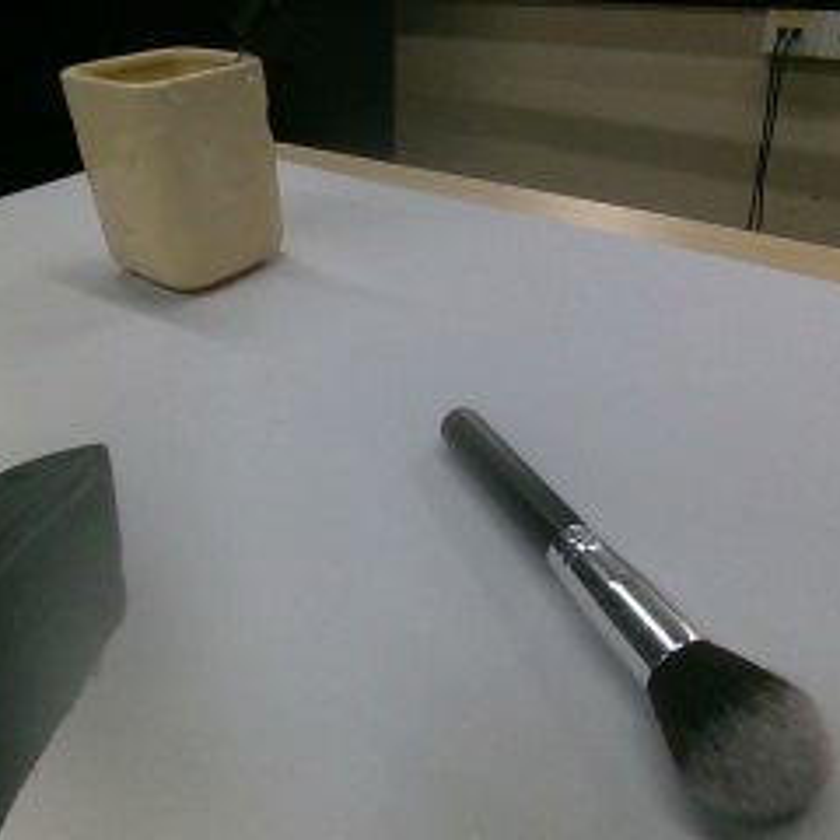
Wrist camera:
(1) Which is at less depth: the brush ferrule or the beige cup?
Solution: the brush ferrule
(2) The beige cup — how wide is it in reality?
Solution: around 96 mm
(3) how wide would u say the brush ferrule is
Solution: around 17 mm
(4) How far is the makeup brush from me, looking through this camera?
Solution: around 159 mm
